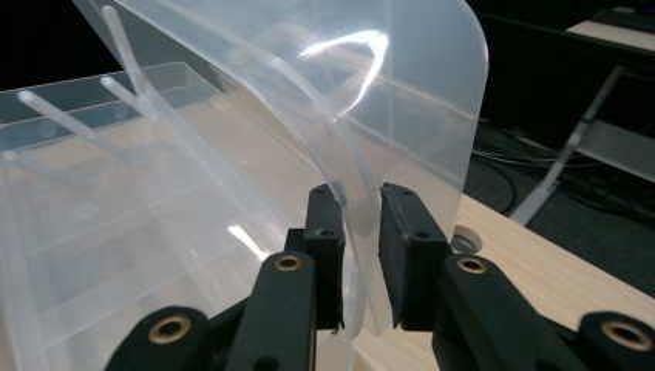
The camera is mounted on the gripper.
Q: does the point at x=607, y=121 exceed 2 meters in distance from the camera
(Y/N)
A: N
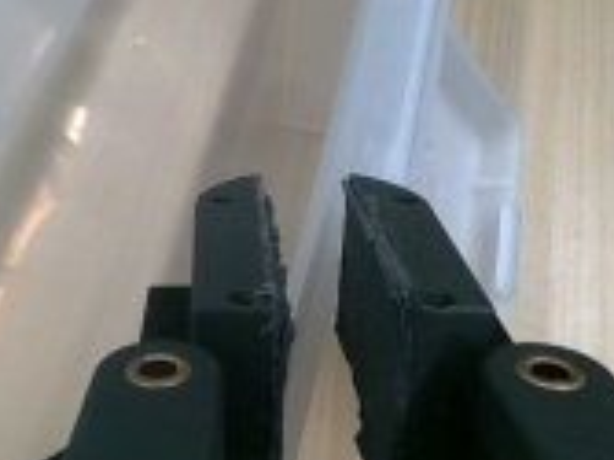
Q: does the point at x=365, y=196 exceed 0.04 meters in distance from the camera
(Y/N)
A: Y
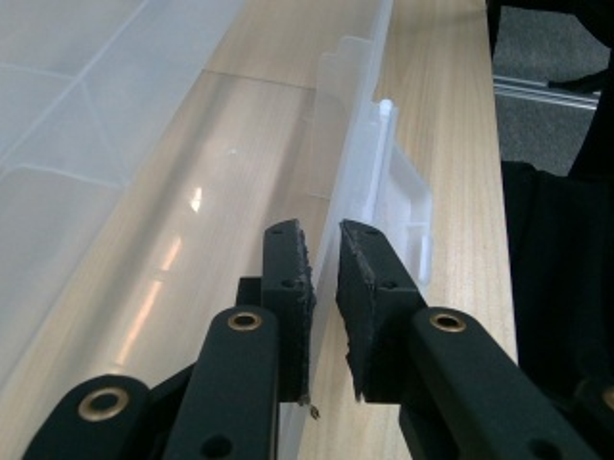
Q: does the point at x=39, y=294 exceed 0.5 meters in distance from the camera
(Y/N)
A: N
